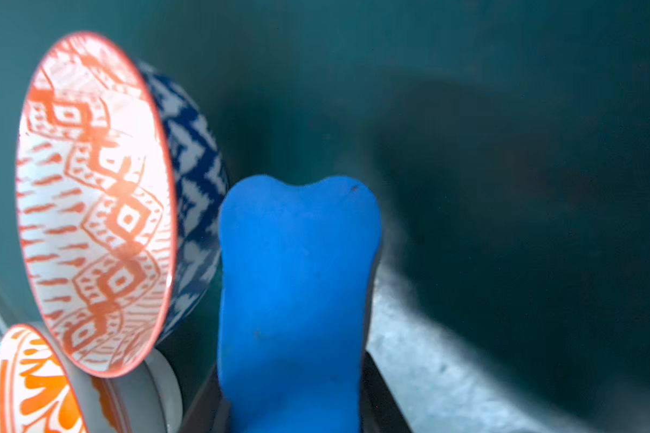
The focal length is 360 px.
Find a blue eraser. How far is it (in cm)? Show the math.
Position in the image: (300, 238)
Opposite edges: (219, 339), (364, 341)
Span in pixels = √((364 - 219)² + (341 - 339)²) = 145 px
Real span ≈ 3.0 cm
Depth = focal length · real span / span in pixels = 360 · 3.0 / 145 = 7.4 cm
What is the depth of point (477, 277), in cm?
11.0
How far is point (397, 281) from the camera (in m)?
0.12
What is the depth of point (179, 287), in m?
0.11
